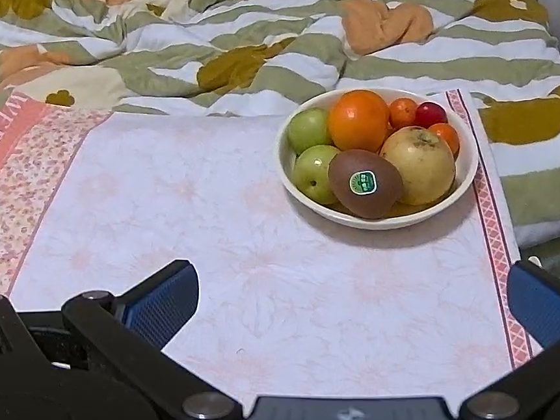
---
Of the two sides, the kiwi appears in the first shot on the right.
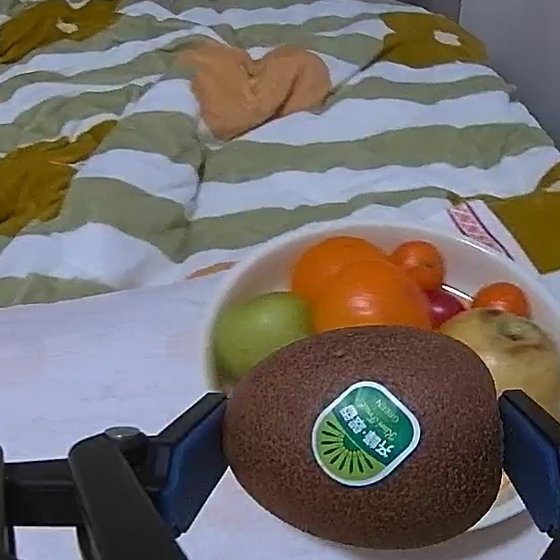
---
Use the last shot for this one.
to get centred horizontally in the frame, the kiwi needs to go left.
